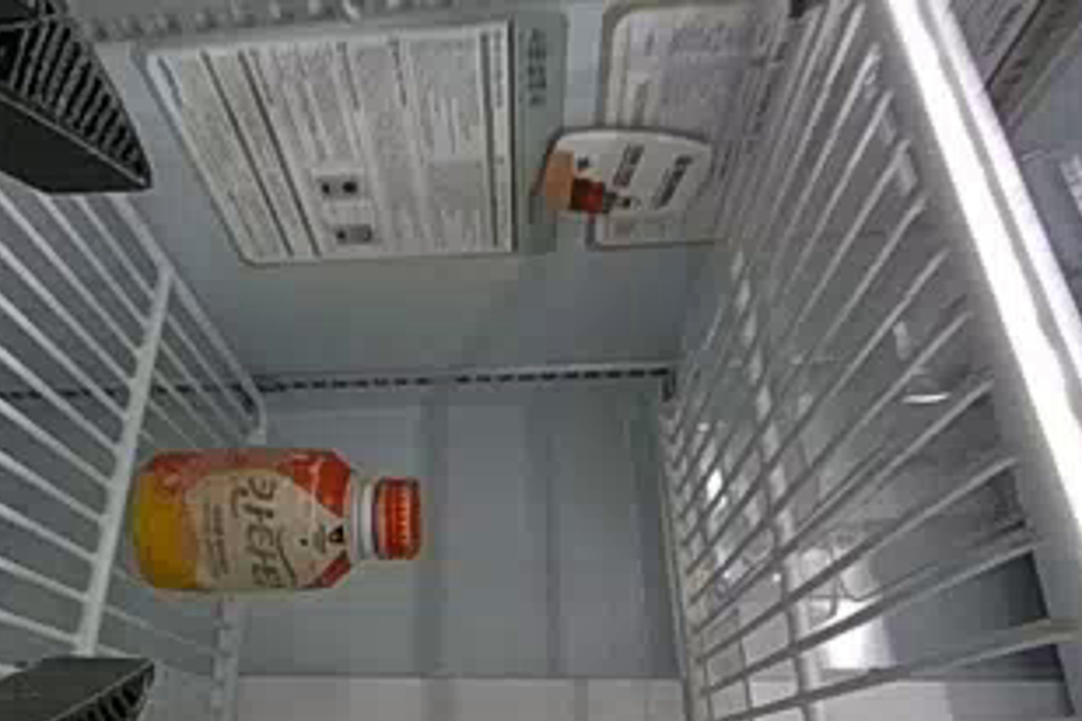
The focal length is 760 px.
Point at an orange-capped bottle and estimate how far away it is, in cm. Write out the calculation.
Position in the image: (257, 523)
Endpoints: (127, 521), (418, 521)
Apparent span = 418 − 127 = 291 px
True span ≈ 13.1 cm
Depth = focal length × true span / apparent span = 760 × 13.1 / 291 = 34.2 cm
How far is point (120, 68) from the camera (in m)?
0.289
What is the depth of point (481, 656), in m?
0.464
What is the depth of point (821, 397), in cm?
24.3
